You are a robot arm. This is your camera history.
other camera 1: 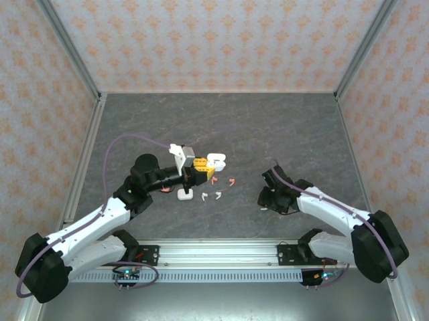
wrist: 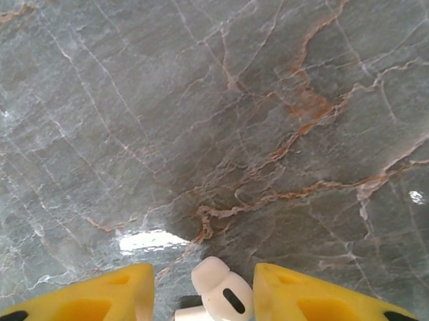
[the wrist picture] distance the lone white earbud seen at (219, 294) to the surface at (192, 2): 88 mm
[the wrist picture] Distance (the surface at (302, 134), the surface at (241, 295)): 54 mm
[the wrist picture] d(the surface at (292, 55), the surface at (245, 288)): 72 mm
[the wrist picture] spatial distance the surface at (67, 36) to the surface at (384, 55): 92 mm
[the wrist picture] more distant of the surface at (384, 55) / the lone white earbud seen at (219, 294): the lone white earbud seen at (219, 294)
